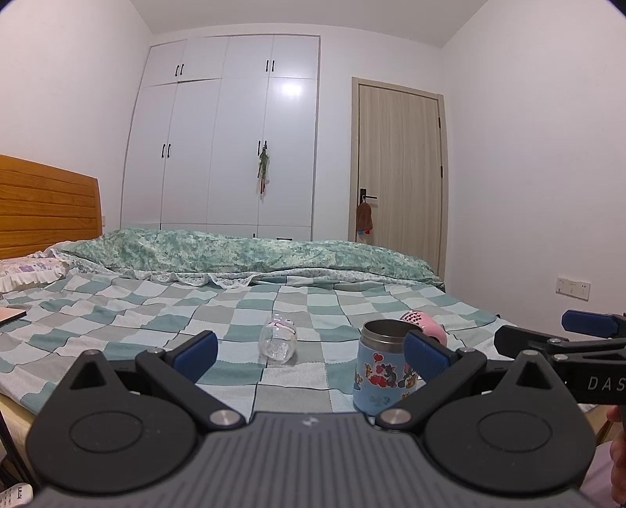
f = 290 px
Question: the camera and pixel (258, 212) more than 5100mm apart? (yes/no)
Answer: no

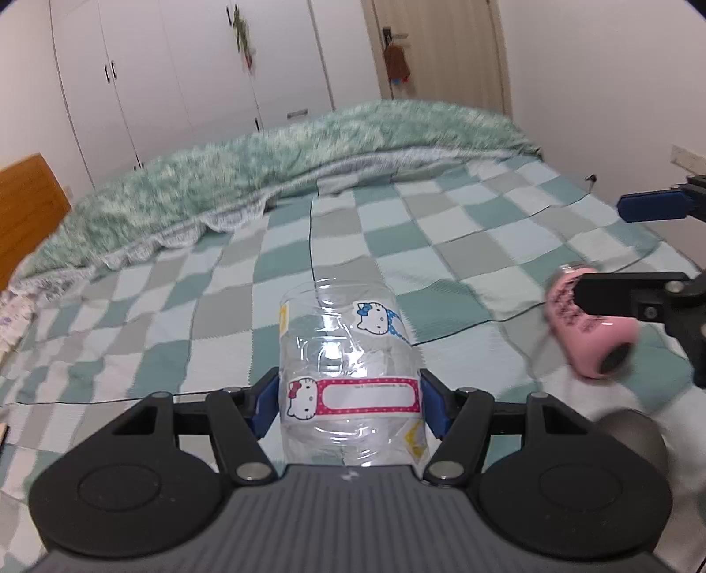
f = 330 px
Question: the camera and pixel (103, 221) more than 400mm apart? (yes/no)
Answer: yes

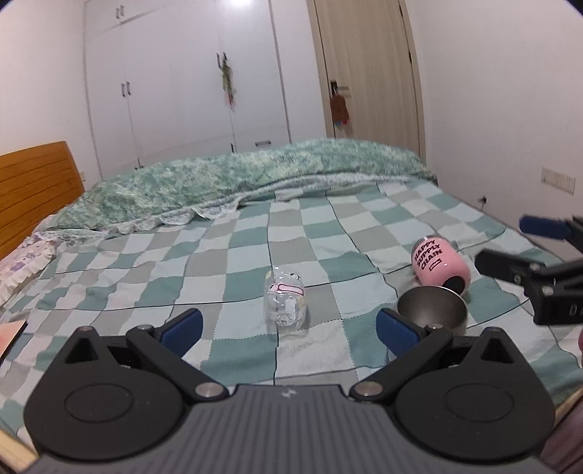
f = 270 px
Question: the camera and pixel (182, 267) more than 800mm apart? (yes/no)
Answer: no

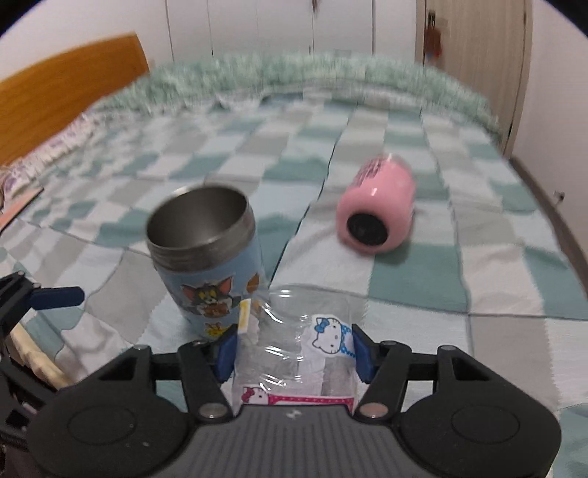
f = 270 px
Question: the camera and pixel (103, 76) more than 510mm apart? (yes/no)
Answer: yes

